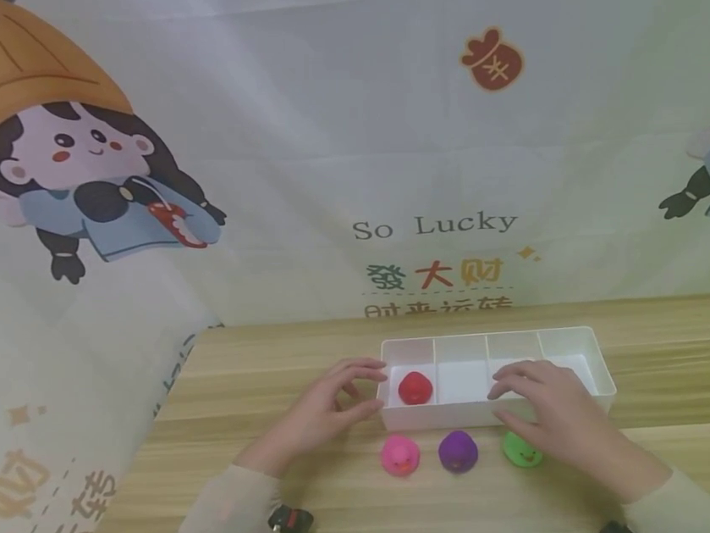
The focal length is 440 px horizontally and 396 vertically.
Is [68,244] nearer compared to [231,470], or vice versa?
[231,470]

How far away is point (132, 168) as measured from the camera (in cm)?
60.7

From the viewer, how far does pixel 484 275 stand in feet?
2.073

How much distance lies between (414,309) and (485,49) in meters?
0.446

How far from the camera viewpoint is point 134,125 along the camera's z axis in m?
0.549

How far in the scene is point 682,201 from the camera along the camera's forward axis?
491 millimetres

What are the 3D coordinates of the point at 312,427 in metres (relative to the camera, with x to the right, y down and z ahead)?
(-0.044, 0.195, 0.485)

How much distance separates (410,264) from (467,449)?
281 mm

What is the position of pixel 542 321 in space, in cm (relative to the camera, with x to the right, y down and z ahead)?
(28.9, 9.6, 63.6)

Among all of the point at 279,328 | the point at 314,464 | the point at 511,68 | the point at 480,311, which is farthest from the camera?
the point at 279,328

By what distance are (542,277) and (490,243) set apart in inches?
4.73

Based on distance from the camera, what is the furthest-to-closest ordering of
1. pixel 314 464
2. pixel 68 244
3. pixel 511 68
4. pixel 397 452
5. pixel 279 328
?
pixel 279 328
pixel 68 244
pixel 314 464
pixel 397 452
pixel 511 68

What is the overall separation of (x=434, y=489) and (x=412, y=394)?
4.91 inches

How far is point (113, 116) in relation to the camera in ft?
1.811

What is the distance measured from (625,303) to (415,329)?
0.342 m

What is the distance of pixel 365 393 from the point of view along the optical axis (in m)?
0.586

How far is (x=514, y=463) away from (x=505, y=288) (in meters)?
0.283

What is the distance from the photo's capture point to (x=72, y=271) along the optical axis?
63.0cm

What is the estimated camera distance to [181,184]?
23.38 inches

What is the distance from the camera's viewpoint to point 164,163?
577mm

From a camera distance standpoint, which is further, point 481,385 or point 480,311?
point 480,311

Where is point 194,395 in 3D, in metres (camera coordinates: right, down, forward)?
(-0.243, 0.222, 0.723)
